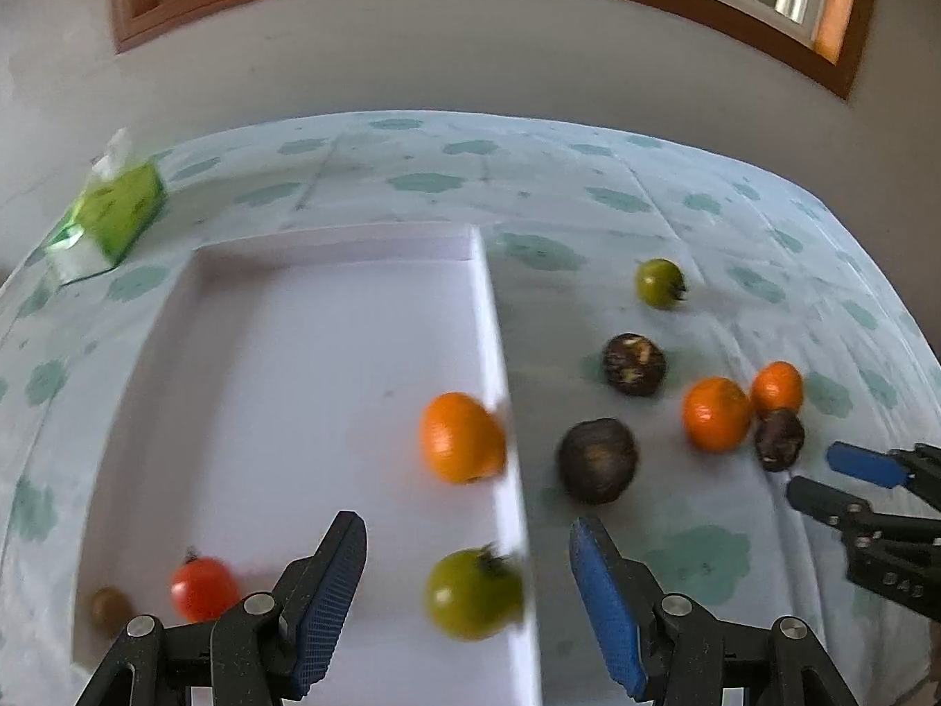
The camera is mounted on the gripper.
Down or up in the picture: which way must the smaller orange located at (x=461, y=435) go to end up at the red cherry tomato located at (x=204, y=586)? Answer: down
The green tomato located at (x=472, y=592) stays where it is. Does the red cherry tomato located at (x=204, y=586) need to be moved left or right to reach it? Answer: right
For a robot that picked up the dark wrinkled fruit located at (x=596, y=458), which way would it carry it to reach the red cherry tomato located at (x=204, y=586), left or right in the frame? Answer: left
